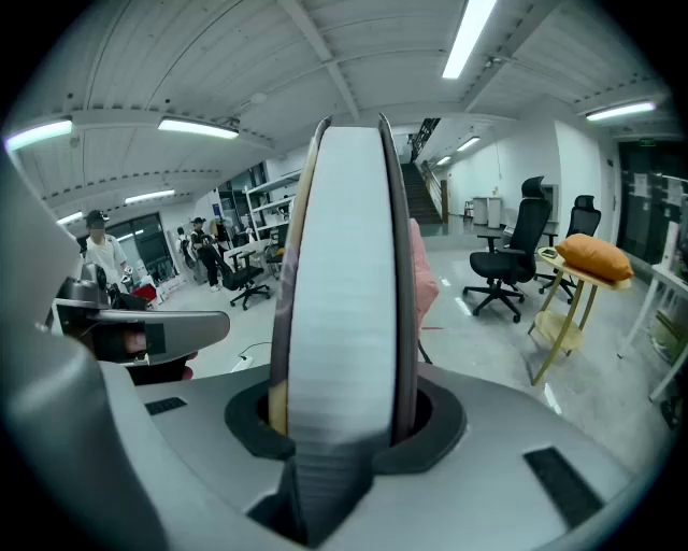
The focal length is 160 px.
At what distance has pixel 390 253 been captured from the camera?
2.51 inches

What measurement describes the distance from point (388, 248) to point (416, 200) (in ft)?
18.182

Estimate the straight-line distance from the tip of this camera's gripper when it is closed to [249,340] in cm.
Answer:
176.4

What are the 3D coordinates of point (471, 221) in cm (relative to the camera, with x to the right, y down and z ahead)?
(358.0, -151.9, 382.2)

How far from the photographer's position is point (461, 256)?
2.516 meters

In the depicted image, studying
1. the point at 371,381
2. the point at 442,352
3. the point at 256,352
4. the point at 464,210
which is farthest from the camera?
the point at 464,210

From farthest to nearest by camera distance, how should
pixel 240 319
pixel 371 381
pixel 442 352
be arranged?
pixel 240 319
pixel 442 352
pixel 371 381

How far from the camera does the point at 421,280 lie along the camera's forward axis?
80.7cm

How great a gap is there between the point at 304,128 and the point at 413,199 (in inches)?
143.00

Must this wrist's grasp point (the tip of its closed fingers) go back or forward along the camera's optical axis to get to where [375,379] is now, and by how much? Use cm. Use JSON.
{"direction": "back", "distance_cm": 5.5}

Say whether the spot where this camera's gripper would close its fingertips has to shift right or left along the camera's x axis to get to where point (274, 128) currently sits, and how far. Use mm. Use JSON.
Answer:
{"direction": "left", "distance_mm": 1325}

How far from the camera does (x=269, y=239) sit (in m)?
3.227

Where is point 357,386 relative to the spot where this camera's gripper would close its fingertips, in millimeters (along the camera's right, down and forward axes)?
(11, -14, -56)

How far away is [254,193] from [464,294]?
4.159 meters

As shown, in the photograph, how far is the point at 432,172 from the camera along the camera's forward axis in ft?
15.912

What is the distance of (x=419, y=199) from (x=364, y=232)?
5611 mm

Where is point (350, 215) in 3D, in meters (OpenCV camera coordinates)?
(0.003, -0.026, 0.069)

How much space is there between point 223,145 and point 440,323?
4.413m

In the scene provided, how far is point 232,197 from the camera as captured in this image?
4.996 metres

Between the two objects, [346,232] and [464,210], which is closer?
[346,232]

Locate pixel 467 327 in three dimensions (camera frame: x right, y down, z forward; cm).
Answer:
(101.5, 44.1, 113.7)

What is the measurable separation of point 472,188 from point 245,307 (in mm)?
5849

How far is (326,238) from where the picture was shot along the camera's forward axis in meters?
0.066

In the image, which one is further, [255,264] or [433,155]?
[433,155]

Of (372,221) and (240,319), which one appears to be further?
(240,319)

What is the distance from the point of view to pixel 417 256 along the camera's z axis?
0.995m

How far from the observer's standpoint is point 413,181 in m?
4.971
